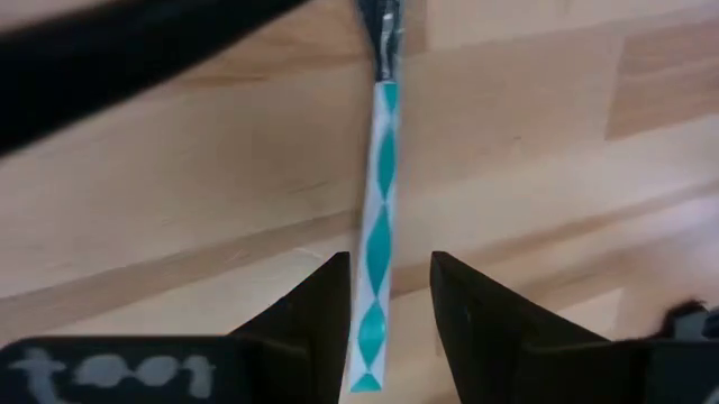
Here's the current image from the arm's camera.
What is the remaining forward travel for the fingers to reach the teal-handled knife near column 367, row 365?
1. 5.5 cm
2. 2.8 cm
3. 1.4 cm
2

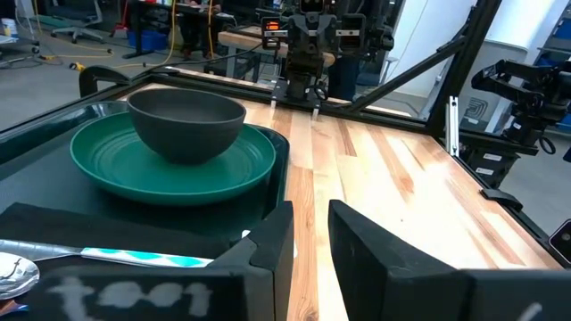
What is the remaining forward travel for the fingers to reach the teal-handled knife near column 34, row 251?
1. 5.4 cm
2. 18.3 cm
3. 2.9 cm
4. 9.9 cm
4

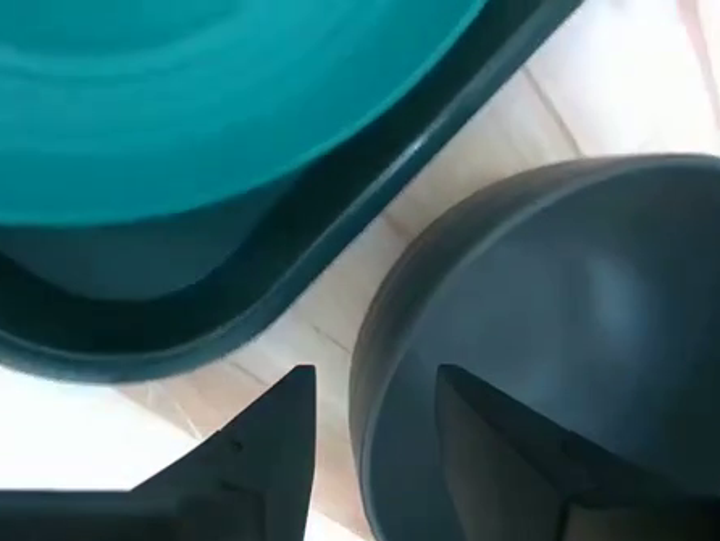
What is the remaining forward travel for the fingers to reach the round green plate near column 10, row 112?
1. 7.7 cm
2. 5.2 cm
2

